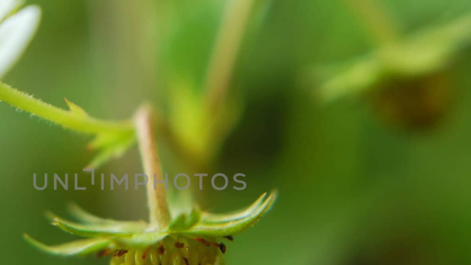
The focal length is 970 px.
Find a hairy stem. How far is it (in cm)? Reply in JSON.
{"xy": [56, 112], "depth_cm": 6.0}
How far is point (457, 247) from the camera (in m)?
0.090
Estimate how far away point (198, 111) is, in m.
0.083
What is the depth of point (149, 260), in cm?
5.9
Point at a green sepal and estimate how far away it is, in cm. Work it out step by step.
Position in the image: (147, 231)
Edge pixels: (28, 240), (270, 207)
Size in the image = sqrt((270 - 28)^2 + (240 - 207)^2) = 244 px
Physical size ≈ 1.4 cm
Distance = focal length * physical size / size in the image = 970 * 1.4 / 244 = 5.6 cm
